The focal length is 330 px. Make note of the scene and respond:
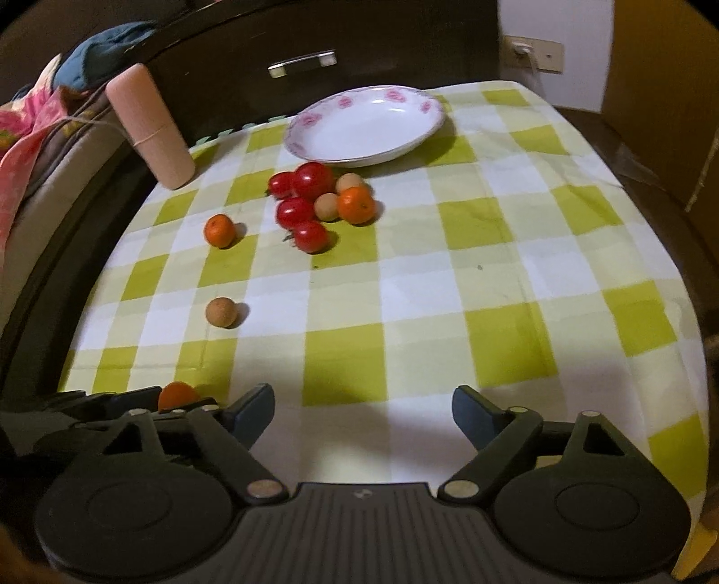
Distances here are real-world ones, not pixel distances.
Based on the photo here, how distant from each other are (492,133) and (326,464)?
36.0 cm

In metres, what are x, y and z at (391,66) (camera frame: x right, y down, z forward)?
(0.039, -0.332, 0.363)

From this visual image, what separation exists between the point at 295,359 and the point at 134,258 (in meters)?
0.257

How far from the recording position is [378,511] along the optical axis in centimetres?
5.1

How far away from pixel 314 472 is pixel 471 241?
20.0 centimetres

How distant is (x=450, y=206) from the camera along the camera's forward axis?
0.273 m

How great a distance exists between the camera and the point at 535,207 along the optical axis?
252 mm

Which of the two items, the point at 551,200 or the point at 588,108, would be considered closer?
the point at 551,200

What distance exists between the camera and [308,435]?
0.193 m

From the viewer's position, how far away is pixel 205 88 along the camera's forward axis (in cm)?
37.9

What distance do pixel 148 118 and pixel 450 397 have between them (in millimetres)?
425

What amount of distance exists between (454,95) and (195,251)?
37.5 centimetres

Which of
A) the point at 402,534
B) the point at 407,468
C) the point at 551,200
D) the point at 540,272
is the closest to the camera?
the point at 402,534

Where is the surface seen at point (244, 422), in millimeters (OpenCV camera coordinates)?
(-39, 37, 103)

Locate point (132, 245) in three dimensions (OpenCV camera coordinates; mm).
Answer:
(-282, -81, 334)

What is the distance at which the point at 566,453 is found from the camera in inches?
2.43

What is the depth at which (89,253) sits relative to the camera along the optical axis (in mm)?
312

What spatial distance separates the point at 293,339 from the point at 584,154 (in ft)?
1.134

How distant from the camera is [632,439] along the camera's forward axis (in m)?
0.144

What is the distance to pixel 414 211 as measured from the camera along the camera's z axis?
0.910ft

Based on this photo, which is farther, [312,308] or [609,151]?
[609,151]

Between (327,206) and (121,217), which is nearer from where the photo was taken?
(327,206)

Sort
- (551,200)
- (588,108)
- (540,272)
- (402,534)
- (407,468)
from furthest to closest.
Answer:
1. (588,108)
2. (551,200)
3. (540,272)
4. (407,468)
5. (402,534)
